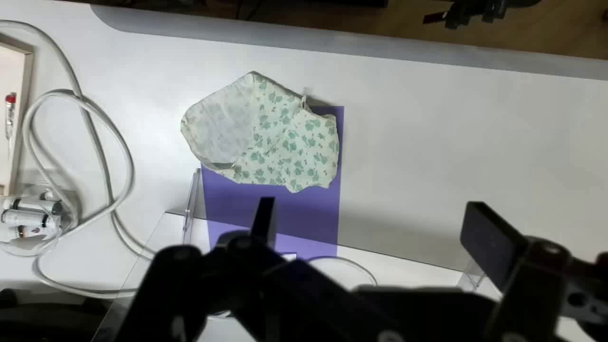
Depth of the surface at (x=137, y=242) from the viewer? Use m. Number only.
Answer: 0.682
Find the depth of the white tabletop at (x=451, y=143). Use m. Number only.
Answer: 0.663
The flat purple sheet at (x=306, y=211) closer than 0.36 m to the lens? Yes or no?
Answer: No.
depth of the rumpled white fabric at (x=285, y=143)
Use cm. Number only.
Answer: 61.6
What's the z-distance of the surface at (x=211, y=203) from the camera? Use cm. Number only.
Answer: 66.4
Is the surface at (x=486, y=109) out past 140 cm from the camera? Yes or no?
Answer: No.
